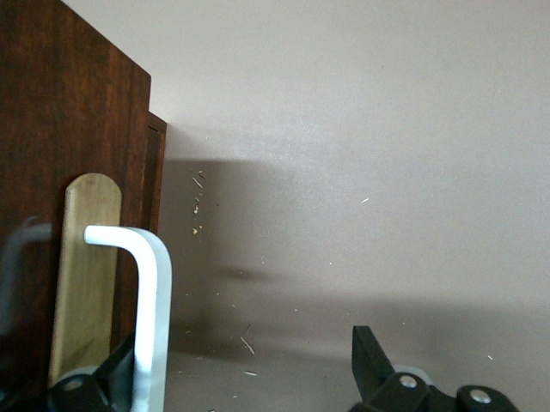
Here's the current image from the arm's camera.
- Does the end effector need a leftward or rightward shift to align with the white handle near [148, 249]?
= left
